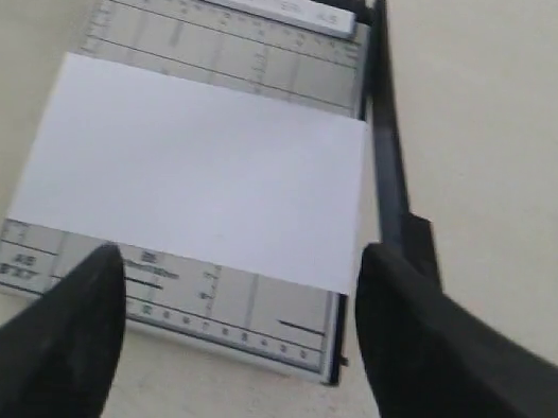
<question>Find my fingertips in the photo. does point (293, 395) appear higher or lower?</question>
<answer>Point (293, 395) is lower in the photo.</answer>
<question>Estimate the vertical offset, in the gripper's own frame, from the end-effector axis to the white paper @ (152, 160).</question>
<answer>It's 4 centimetres down in the gripper's frame.</answer>
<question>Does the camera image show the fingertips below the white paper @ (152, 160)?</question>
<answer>Yes.</answer>
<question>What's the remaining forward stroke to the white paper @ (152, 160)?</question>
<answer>Around 17 centimetres forward.</answer>
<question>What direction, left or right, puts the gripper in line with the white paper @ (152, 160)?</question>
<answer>Going by the photo, left.</answer>
